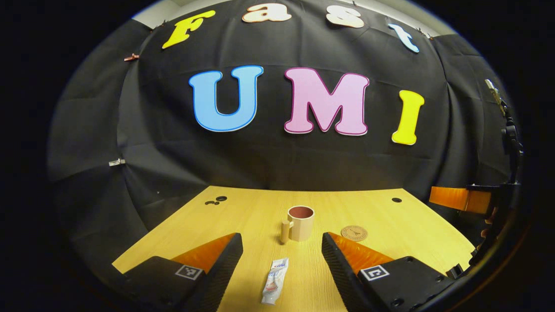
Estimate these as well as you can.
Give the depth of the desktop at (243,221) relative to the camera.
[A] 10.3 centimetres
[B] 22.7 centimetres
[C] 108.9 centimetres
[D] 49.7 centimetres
[D]

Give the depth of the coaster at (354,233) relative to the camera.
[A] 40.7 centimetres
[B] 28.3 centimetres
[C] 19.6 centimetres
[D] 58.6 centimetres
[A]

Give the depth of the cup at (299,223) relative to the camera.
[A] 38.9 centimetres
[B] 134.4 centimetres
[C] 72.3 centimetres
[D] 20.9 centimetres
[A]

